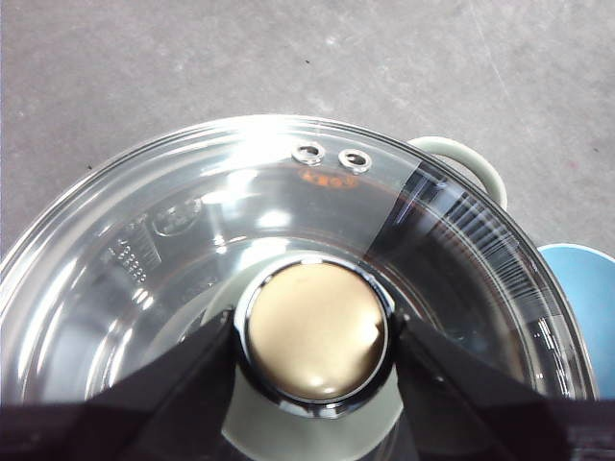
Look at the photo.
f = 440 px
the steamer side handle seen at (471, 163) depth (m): 0.252
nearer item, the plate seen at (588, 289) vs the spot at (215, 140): spot at (215, 140)
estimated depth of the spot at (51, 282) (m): 0.186
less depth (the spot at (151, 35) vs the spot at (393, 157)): spot at (393, 157)
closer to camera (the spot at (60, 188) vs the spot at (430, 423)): spot at (430, 423)
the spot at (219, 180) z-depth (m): 0.219
